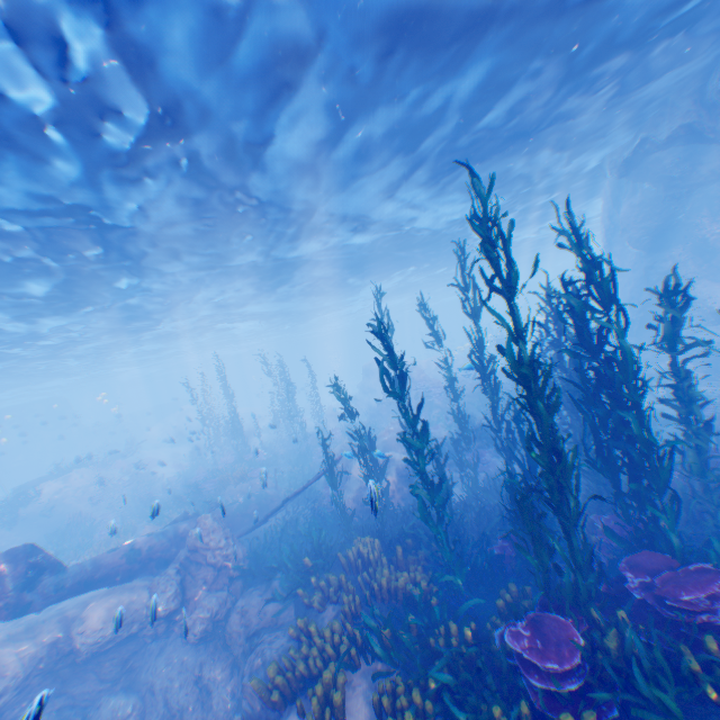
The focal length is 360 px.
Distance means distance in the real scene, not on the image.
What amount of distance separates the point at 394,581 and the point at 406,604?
52 cm

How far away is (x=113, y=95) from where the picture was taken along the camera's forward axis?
7383 mm

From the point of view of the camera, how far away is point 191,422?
47.1m

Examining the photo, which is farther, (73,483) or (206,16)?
(73,483)

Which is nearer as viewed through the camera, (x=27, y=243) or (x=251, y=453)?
(x=27, y=243)

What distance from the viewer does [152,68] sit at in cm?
702

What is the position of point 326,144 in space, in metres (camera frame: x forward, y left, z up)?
(10.92, 1.01, 6.54)

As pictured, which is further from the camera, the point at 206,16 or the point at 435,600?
the point at 435,600

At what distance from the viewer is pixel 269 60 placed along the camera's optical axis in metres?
7.52

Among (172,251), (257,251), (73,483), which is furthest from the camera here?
(73,483)

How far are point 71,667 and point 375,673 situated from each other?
1100 cm

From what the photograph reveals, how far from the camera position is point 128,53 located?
662cm

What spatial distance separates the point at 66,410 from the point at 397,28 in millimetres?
56956

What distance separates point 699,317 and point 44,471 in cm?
6158

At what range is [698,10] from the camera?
30.7 ft

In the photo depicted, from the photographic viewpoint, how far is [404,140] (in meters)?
11.8

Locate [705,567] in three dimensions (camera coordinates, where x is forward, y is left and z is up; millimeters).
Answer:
(5387, -5176, -3106)

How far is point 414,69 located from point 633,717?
1270 centimetres

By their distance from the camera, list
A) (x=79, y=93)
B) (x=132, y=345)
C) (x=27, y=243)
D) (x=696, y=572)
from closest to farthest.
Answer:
(x=696, y=572) < (x=79, y=93) < (x=27, y=243) < (x=132, y=345)

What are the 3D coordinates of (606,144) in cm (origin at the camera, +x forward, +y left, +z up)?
(1639, -1124, 981)

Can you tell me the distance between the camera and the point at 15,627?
435 inches

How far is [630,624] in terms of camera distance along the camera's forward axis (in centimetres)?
562

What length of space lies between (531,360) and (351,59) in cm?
766
